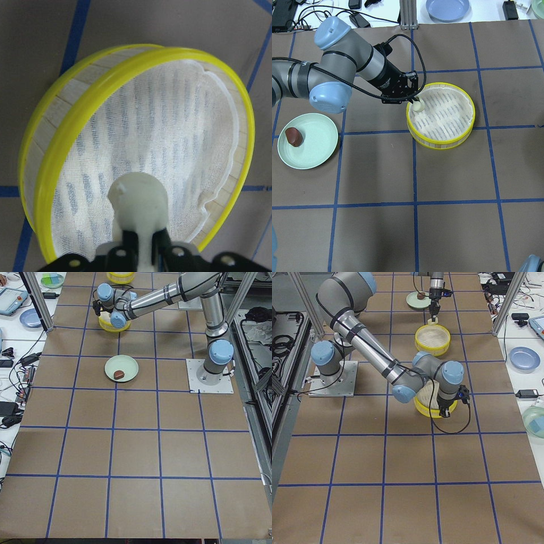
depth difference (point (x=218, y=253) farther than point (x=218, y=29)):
7 in
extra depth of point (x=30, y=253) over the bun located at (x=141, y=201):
4 in
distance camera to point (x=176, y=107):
10 in
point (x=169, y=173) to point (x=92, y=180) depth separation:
2 in
